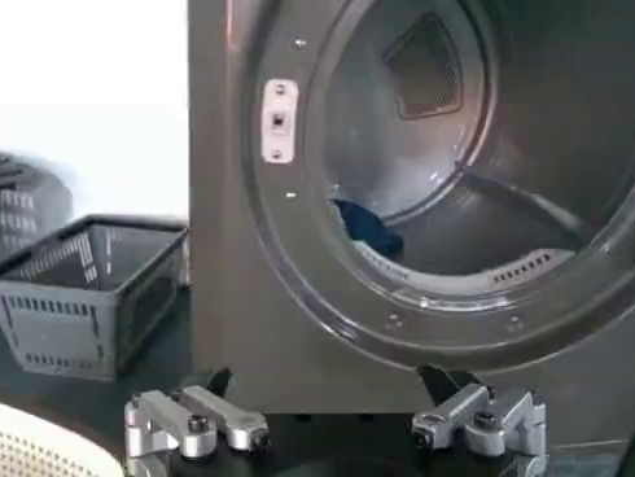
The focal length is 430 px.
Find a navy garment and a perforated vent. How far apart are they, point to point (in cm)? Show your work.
Navy garment: at (368, 231), depth ≈ 8.5 cm
Perforated vent: at (423, 57), depth ≈ 8.7 cm
Gap across the image ≈ 3.7 cm
Depth gap = 8.7 − 8.5 = 0.2 cm
Straight-line distance = √(gap across the image² + depth gap²) = √(3.7² + 0.2²) = 3.7 cm
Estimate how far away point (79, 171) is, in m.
0.096
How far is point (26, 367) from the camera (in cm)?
7.3
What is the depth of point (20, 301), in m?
0.065
